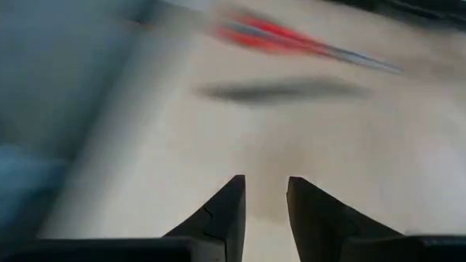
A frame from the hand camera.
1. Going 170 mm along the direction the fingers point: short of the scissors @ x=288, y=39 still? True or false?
true
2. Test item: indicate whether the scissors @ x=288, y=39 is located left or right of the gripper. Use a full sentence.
From the hand's current position, the scissors @ x=288, y=39 is to the right.
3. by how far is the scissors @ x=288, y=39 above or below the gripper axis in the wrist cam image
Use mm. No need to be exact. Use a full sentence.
In the tool frame, the up-or-down offset from the tool line to the scissors @ x=288, y=39 is 63 mm up.
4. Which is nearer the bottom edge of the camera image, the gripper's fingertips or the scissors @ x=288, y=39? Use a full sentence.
The gripper's fingertips are nearer the bottom of the camera image than the scissors @ x=288, y=39.
